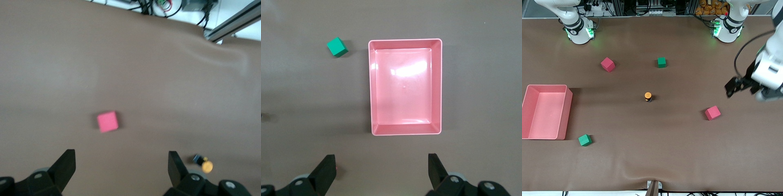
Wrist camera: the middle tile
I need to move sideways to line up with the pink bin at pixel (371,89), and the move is 5.7 cm left.
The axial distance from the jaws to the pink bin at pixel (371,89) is 39.1 cm.
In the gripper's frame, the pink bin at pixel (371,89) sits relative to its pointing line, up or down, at 4.6 cm up.
